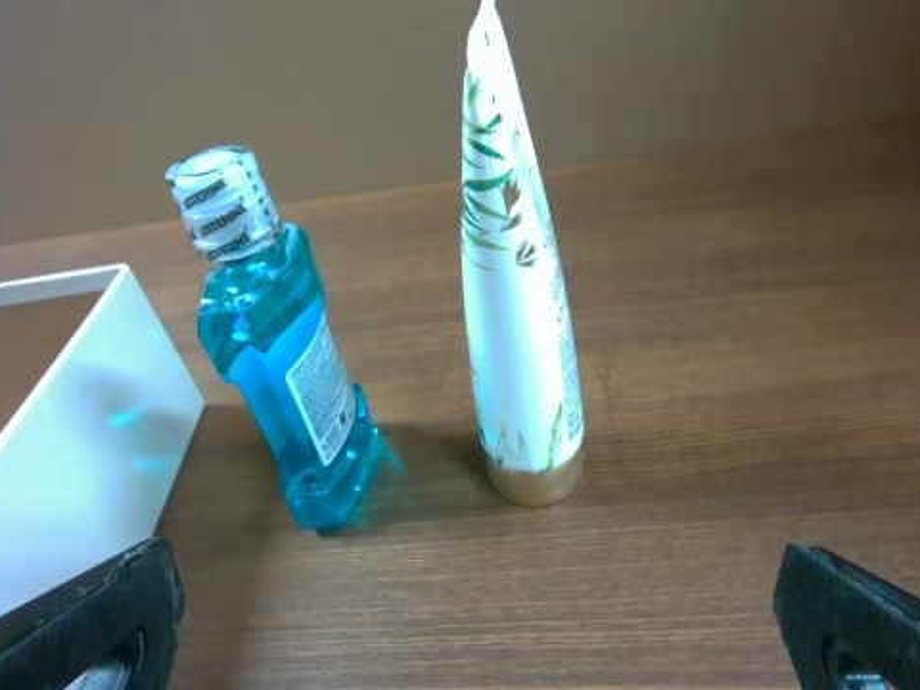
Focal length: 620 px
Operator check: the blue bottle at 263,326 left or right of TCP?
Going by the photo, left.
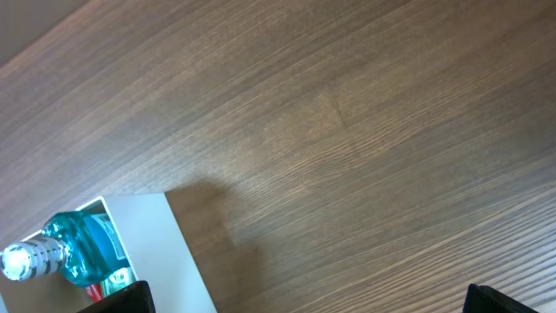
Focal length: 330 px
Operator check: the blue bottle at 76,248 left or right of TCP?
Going by the photo, left.
